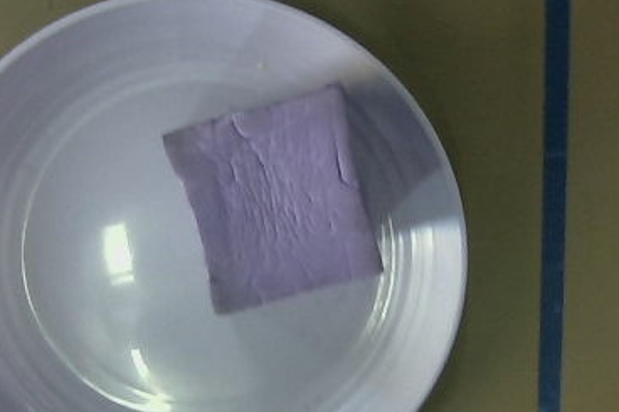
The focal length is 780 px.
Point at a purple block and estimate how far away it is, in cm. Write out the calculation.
Location: (268, 174)
Opposite edges: (251, 110), (298, 292)
Span in the image = √((298 - 251)² + (292 - 110)²) = 188 px
True span ≈ 6.0 cm
Distance from the camera = focal length × true span / span in the image = 780 × 6.0 / 188 = 24.9 cm
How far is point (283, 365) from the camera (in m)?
0.316
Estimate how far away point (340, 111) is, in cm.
24.4
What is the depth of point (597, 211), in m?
0.314
